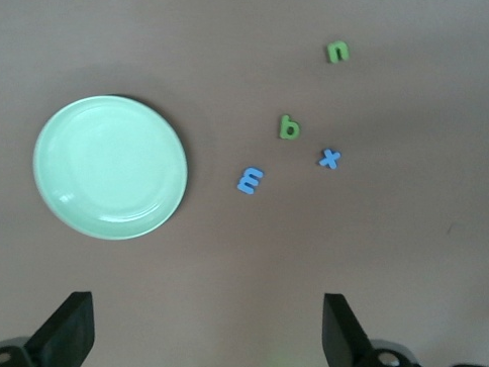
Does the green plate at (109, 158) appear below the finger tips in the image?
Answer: no
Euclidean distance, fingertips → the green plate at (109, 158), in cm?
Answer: 40.9
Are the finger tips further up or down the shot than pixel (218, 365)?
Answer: up
